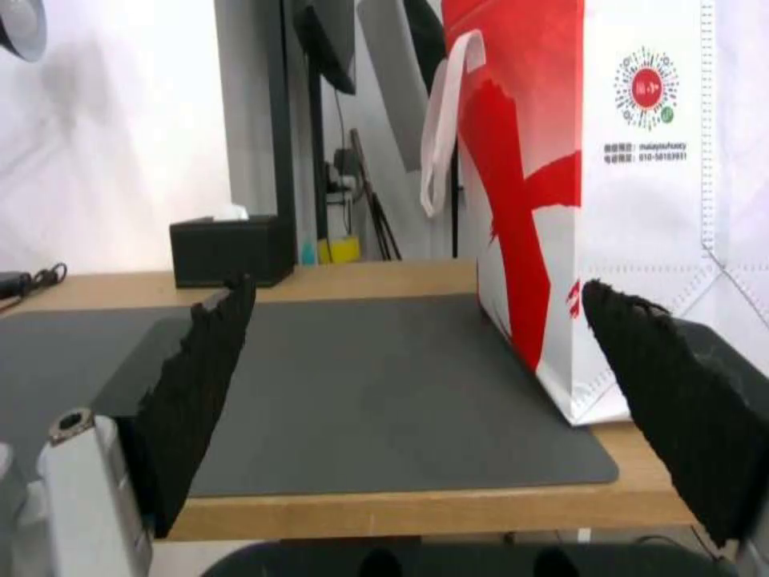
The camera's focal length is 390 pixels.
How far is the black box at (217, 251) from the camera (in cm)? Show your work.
True size: about 22.5 cm
Opposite edges: (172, 252), (295, 250)
Size in pixels = sqrt((295 - 172)^2 + (252 - 250)^2) = 123 px
Depth = focal length * true size / size in pixels = 390 * 22.5 / 123 = 71.3 cm
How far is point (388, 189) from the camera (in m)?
2.891
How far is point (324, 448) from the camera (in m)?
0.302
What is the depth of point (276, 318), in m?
0.564
